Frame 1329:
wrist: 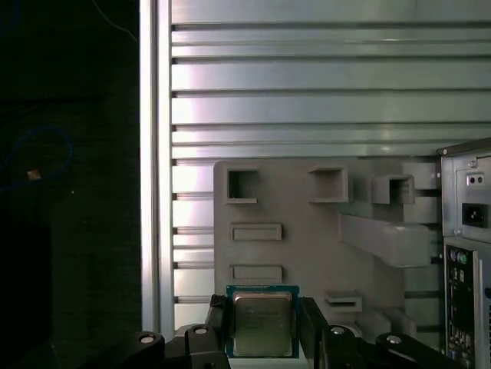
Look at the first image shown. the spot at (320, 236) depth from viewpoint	34.6 cm
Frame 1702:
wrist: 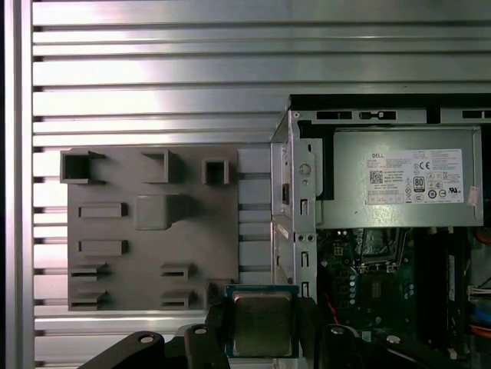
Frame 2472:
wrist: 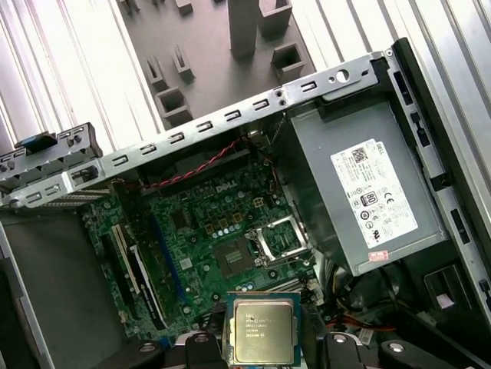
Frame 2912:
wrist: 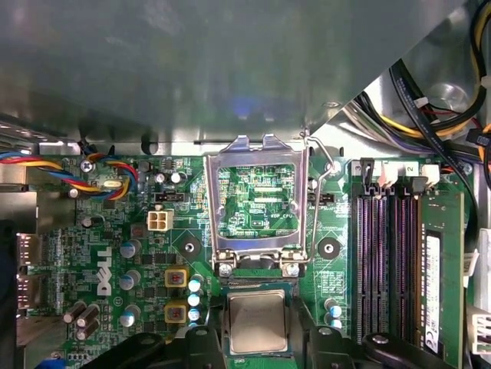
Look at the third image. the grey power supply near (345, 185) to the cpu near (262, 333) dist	13.3 cm
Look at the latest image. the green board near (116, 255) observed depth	16.4 cm
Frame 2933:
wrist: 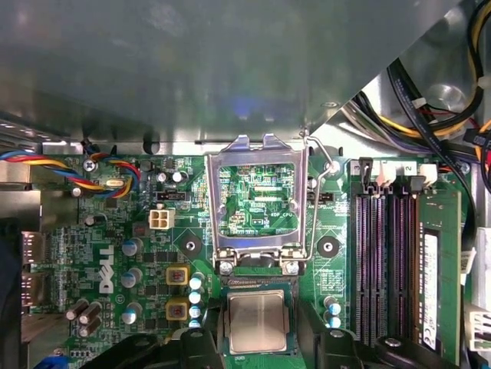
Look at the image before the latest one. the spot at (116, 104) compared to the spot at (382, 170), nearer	the spot at (116, 104)
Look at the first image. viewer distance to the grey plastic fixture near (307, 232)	34.5 cm
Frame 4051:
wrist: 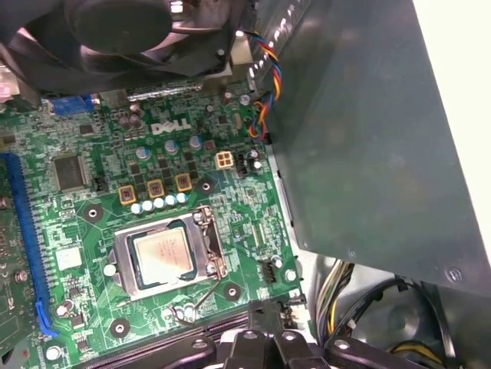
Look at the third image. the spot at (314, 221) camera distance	30.2 cm
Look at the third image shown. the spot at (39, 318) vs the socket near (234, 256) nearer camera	the spot at (39, 318)
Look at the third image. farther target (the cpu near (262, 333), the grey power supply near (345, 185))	the grey power supply
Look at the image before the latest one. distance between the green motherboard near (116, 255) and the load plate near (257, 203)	8.3 cm
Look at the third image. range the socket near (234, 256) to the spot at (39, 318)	20.1 cm
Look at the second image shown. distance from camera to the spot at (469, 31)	40.0 cm
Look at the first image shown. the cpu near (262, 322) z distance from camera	14.9 cm
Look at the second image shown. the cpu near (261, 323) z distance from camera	14.6 cm
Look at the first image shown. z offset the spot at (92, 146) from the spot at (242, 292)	105.0 cm
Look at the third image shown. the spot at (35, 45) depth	39.4 cm
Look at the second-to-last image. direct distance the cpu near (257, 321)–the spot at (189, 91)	12.2 cm
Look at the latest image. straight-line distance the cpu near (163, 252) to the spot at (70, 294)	6.2 cm
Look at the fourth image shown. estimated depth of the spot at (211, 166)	14.0 cm
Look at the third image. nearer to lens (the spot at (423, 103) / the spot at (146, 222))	the spot at (423, 103)
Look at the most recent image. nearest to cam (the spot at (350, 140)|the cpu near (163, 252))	the spot at (350, 140)
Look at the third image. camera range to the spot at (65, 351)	26.5 cm
